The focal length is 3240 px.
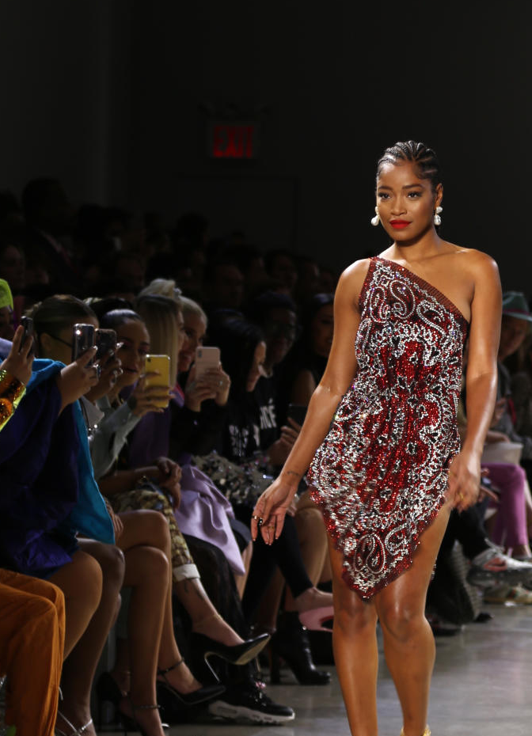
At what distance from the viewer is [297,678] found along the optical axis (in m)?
9.58

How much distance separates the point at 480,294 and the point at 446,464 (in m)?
0.34

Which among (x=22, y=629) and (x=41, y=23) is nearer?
(x=22, y=629)

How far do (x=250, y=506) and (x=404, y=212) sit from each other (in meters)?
3.29

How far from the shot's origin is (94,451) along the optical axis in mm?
7967

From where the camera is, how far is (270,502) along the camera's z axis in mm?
6193

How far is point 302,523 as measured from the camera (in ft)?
32.5

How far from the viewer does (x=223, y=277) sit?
14075mm

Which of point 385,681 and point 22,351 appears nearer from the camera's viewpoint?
point 22,351

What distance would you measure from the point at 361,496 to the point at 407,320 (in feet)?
1.16

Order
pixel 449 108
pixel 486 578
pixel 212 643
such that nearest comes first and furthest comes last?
pixel 212 643
pixel 486 578
pixel 449 108

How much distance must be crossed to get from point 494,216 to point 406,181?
17455 millimetres

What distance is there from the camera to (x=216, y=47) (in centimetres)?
2422

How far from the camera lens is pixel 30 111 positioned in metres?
19.3

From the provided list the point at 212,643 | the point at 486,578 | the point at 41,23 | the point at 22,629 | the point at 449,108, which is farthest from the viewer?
the point at 449,108

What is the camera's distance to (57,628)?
20.8ft

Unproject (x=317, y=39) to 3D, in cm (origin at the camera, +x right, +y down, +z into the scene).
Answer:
(38, -242, 2393)

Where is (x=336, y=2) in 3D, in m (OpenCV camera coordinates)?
(0.52, -2.68, 23.81)

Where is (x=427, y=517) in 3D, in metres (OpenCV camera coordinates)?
(0.31, 0.29, 6.21)

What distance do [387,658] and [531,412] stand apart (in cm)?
850

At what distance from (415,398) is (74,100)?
1508 cm

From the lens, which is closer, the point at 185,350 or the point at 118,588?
the point at 118,588

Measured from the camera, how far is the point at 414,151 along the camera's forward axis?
6325 millimetres
